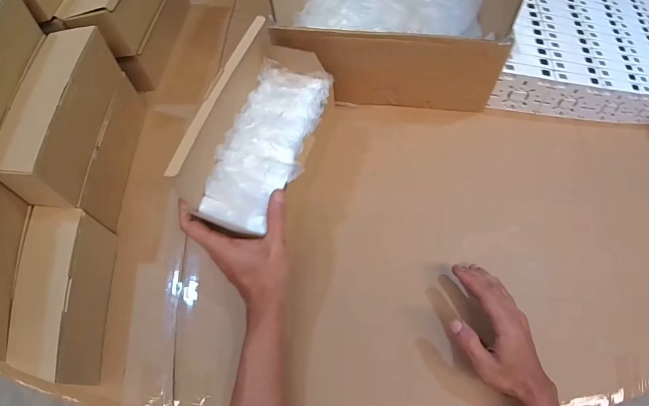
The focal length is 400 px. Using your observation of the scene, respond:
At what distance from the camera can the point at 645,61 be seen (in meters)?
0.49

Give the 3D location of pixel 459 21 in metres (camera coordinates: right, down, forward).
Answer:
(0.213, -0.284, 0.561)

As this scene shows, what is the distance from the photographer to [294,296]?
0.47 m

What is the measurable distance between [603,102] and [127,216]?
733mm

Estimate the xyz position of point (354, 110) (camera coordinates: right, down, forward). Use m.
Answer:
(0.041, -0.130, 0.556)

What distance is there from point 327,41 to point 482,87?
228 millimetres

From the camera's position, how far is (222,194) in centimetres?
42.3

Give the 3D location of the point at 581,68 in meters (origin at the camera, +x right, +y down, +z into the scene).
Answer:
(0.384, -0.193, 0.486)

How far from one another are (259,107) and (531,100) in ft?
1.30

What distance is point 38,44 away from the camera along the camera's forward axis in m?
0.40

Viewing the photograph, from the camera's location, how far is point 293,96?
0.47 metres

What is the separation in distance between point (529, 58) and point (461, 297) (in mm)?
347

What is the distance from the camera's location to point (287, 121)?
1.477ft

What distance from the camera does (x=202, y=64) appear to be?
620 mm

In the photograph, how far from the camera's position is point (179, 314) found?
468 millimetres

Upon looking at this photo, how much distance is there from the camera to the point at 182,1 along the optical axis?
63.5 centimetres

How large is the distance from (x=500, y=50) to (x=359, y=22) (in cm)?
20.2

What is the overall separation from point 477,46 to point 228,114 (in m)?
0.30
